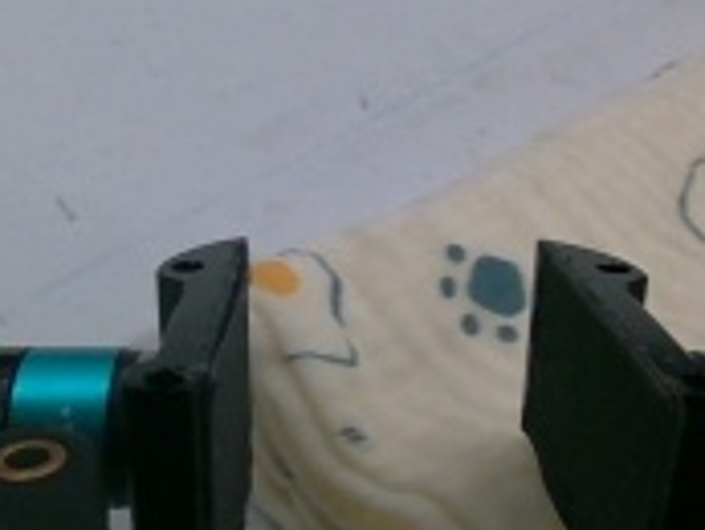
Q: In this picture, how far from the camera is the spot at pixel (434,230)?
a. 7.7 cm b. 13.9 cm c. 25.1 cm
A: b
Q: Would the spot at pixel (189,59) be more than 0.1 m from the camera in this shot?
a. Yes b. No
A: a
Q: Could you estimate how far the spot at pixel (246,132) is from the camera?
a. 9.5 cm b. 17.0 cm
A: b
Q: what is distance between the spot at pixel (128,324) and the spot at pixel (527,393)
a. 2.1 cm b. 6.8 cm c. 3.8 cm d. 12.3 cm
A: b
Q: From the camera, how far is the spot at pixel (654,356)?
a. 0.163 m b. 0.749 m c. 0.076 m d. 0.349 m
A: c
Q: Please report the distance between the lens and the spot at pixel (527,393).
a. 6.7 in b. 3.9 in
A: b
